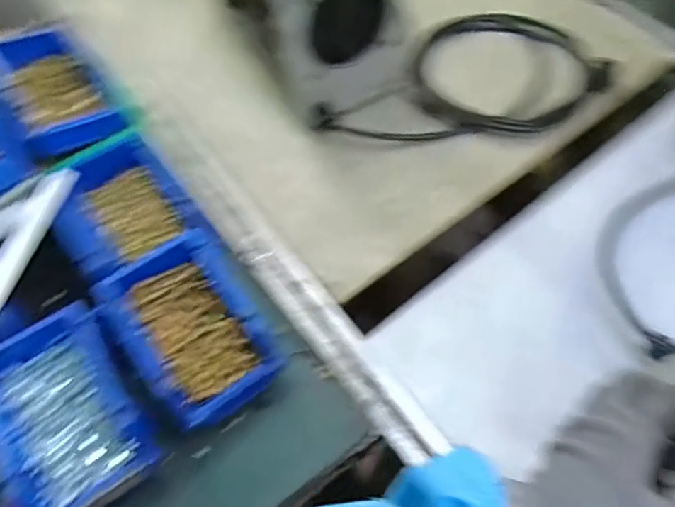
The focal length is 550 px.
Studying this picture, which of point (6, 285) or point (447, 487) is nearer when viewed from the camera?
point (447, 487)

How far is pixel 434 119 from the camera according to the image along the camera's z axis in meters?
0.736

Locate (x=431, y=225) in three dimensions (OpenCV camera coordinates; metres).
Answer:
(0.110, -0.032, 0.622)

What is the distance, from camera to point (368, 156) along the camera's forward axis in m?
0.698

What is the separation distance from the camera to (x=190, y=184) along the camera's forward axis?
69.8 centimetres

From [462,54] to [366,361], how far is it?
1.501 ft

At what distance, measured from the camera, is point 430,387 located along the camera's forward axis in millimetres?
551

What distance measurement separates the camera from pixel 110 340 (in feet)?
1.765

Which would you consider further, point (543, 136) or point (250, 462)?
point (543, 136)

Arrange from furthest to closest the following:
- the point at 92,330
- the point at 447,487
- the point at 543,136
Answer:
the point at 543,136
the point at 92,330
the point at 447,487

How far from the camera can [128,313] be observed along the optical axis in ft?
1.783

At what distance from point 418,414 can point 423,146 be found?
328 mm

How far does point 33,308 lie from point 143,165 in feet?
0.602

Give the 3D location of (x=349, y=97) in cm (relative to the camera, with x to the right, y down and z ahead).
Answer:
(1.8, -20.1, 70.7)

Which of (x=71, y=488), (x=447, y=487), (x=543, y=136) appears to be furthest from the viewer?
(x=543, y=136)

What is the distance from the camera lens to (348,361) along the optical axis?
1.866 ft

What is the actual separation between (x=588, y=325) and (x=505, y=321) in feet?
0.276

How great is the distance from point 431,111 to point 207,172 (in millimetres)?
308

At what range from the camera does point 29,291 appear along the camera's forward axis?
1.852ft

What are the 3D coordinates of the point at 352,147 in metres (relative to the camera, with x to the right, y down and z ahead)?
(0.021, -0.138, 0.711)

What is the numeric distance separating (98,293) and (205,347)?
0.109 meters

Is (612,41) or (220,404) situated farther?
(612,41)

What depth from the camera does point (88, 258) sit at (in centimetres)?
57.6
